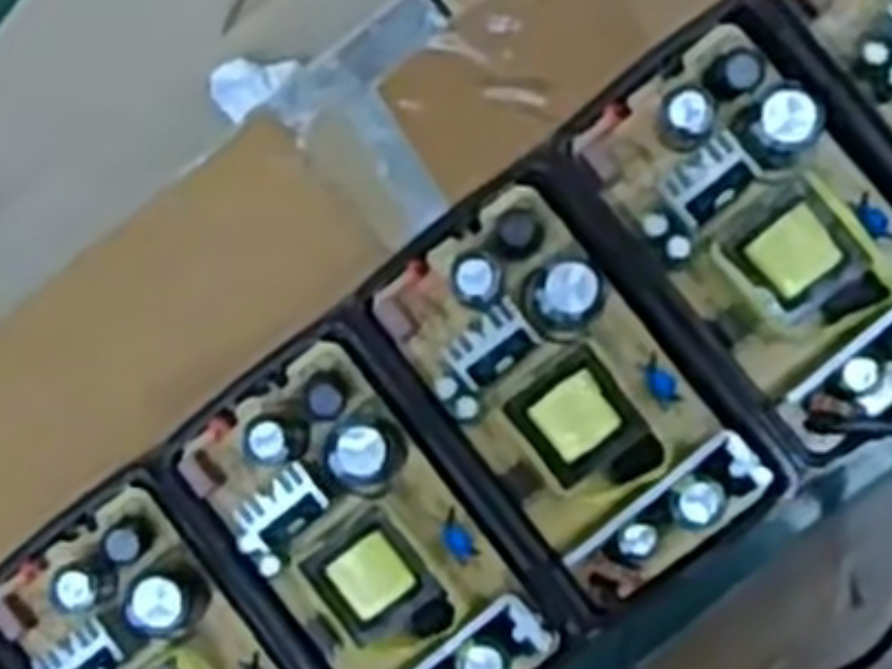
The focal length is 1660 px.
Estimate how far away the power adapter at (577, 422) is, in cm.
31.6
